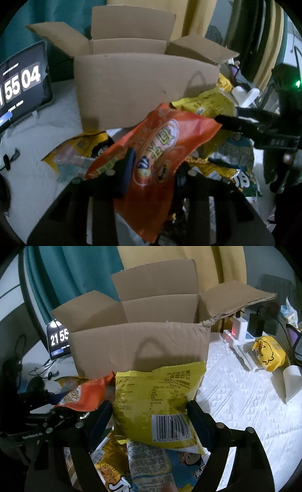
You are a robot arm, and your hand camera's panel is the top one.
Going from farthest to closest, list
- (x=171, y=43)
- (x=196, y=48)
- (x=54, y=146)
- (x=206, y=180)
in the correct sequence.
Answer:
(x=171, y=43) → (x=196, y=48) → (x=54, y=146) → (x=206, y=180)

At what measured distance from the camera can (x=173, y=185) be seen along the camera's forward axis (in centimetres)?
8.2

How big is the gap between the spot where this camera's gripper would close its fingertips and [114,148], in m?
0.042

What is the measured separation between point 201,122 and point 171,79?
0.258ft

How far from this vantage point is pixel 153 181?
0.091 meters

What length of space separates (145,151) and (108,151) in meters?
0.050

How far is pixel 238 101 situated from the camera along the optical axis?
33.8 centimetres

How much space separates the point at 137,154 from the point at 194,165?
9.6 centimetres

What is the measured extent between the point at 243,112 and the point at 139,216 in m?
0.227

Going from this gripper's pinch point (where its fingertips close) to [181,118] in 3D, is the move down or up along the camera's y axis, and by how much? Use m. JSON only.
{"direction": "up", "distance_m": 0.040}

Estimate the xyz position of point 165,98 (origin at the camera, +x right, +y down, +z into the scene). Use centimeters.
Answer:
(2.2, -3.8, 17.2)

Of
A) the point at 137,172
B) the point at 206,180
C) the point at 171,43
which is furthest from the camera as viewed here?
the point at 171,43

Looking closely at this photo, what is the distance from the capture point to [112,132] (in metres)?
0.174

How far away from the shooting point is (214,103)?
148 mm

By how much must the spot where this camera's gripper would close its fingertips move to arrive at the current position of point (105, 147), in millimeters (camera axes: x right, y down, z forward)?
(-62, -3, 18)

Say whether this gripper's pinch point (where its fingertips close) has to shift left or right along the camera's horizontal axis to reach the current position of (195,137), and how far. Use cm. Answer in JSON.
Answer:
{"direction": "right", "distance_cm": 4.6}

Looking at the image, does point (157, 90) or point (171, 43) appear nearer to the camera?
point (157, 90)

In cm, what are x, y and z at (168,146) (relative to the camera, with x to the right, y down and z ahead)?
(1.7, 2.2, 10.9)

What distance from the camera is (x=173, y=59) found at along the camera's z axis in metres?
0.143

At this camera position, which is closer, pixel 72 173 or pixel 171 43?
pixel 72 173

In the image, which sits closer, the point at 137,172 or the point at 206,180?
the point at 206,180

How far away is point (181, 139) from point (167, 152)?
2.1cm

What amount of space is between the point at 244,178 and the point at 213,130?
10.8 cm

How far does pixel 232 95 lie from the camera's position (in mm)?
397

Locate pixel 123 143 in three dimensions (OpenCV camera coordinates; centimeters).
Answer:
(-3.3, 2.4, 13.8)

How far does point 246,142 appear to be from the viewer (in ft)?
0.547

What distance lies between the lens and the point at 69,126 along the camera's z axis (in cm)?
17.7
